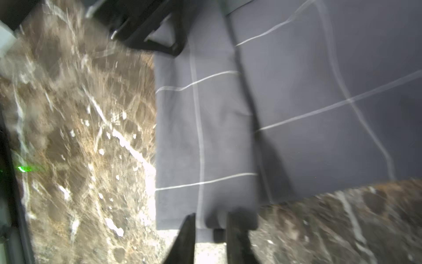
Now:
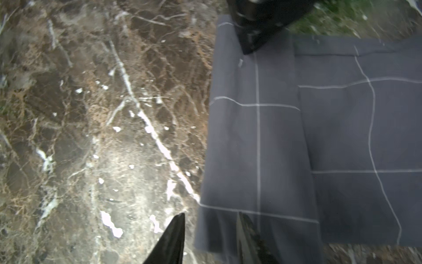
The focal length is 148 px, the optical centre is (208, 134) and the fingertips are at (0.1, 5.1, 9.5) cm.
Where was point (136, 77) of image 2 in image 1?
[105, 106]
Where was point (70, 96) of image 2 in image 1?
[69, 142]
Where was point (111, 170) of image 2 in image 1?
[105, 186]
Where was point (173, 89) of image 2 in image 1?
[131, 103]
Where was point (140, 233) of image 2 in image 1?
[135, 229]
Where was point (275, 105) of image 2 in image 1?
[209, 77]
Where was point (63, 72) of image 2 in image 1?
[61, 126]
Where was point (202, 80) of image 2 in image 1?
[151, 82]
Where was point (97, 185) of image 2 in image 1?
[99, 200]
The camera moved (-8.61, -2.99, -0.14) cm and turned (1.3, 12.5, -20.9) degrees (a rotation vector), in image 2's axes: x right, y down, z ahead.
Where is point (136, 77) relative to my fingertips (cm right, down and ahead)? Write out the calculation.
Match in image 1: (105, 106)
Lens distortion: small
Corrected for the turn = (105, 106) rotated by (-1.3, -12.5, 20.9) degrees = (71, 56)
Disparity in x = 71 - 136 = -65 px
Pixels from centre = 71 - 208 = -137 px
Depth = (focal length * move right - pixels from centre * move ahead) / disparity = (148 * (-8.61) - (-137) * (-0.14)) / (-65) = (-1274.28 - 19.18) / (-65) = -1293.46 / (-65) = 19.9 cm
Right of the camera ≈ -9.7 cm
Down from the camera ≈ -7.1 cm
From the fingertips = (right, down, depth) - fingertips = (-9.7, -7.1, 19.9) - (0.1, 5.1, 9.5) = (-9.8, -12.2, 10.4) cm
Between the fingers? no
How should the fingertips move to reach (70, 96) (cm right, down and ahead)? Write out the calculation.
Match in image 1: (69, 142)
Lens distortion: small
Corrected for the turn = (69, 142) rotated by (-1.3, -12.5, 20.9) degrees = (1, 77)
Disparity in x = 1 - 70 = -69 px
Pixels from centre = 1 - 208 = -207 px
Depth = (focal length * move right - pixels from centre * move ahead) / disparity = (148 * (-8.61) - (-207) * (-0.14)) / (-69) = (-1274.28 - 28.98) / (-69) = -1303.26 / (-69) = 18.9 cm
Right of the camera ≈ -17.7 cm
Down from the camera ≈ -4.5 cm
From the fingertips = (right, down, depth) - fingertips = (-17.7, -4.5, 18.9) - (0.1, 5.1, 9.5) = (-17.8, -9.6, 9.4) cm
Between the fingers? no
